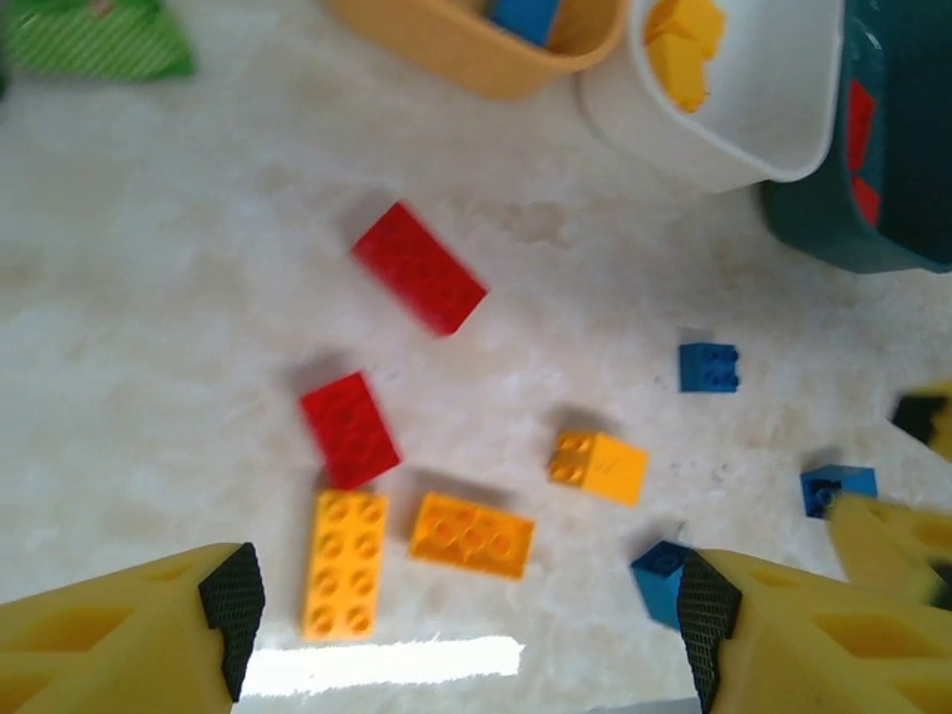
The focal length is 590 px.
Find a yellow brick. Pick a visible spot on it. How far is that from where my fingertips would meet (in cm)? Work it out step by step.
Where the fingertips would meet: at (471, 575), depth ≈ 9.4 cm
Yellow brick: at (345, 563), depth ≈ 26.1 cm
Ahead = object depth − fingertip depth = 26.1 − 9.4 = 16.7 cm
Right of the fingertips ≈ -5.5 cm
Down from the fingertips ≈ 5.6 cm
Total distance = √(ahead² + right² + down²) = √(16.7² + (-5.5)² + 5.6²) = 18.5 cm
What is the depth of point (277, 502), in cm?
26.9
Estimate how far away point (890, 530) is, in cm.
15.4
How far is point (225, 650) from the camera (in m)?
0.082
